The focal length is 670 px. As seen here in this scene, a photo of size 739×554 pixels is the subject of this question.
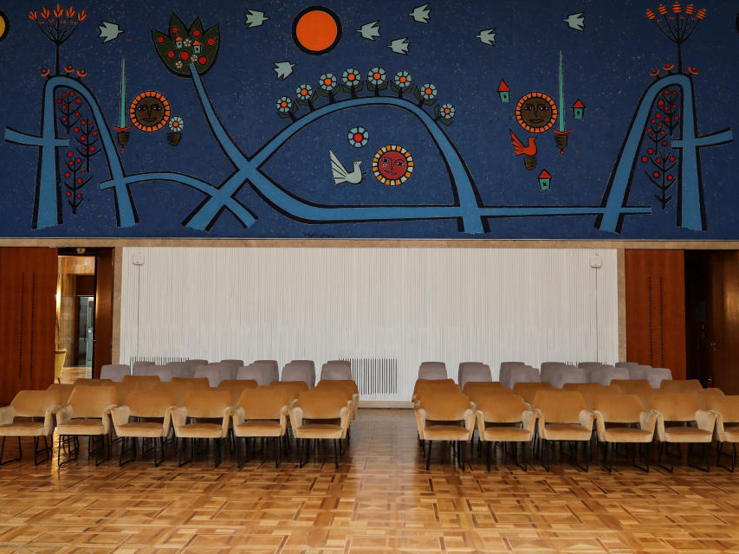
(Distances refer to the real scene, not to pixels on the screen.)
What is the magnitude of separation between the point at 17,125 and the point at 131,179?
2629mm

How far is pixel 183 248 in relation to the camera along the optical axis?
13845 millimetres

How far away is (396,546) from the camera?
16.2 ft

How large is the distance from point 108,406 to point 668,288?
11.0 m

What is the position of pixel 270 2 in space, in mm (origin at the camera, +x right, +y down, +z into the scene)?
(-2073, -5774, 14119)

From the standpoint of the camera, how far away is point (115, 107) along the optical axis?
1407 cm

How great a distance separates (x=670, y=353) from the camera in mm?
13776

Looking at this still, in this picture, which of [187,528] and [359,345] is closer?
[187,528]

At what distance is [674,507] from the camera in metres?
5.94

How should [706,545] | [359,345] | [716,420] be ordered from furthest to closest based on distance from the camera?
[359,345]
[716,420]
[706,545]

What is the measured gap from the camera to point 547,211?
542 inches

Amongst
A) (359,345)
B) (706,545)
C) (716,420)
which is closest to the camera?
(706,545)

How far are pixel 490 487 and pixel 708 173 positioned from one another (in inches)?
397

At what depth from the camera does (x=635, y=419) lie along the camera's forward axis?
7651mm

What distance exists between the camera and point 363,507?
5.96 meters

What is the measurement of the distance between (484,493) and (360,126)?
9214 millimetres

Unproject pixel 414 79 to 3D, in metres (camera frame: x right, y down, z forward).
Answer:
(0.94, -4.11, 13.93)

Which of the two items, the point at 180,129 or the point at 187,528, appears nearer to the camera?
the point at 187,528

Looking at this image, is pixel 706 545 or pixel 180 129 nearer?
pixel 706 545

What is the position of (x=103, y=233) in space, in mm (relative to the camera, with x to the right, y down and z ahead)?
(-5511, -907, 13969)

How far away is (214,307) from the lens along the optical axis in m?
13.7

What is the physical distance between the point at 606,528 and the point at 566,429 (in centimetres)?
227

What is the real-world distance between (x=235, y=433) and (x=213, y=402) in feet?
1.94
